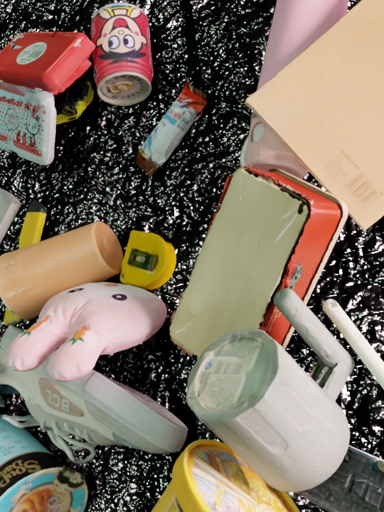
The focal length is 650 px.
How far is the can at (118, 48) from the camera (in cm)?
72.8
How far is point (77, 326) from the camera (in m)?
0.581
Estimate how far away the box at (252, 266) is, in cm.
54.0
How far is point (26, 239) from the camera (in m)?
0.762
